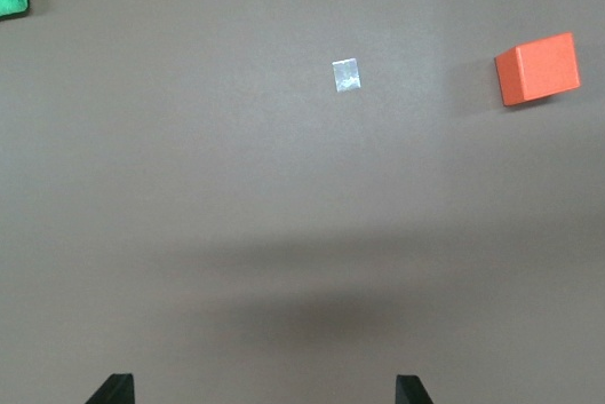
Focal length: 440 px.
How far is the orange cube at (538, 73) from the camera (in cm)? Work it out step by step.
Physical span ≈ 5.0 cm
Edges: (530, 41), (545, 97)
Span in the image = sqrt((545 - 530)^2 + (97 - 41)^2) = 58 px
Distance = focal length * physical span / span in the image = 440 * 5.0 / 58 = 37.9 cm
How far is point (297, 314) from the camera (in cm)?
48.5
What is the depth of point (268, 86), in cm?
45.5
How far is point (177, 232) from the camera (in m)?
0.48
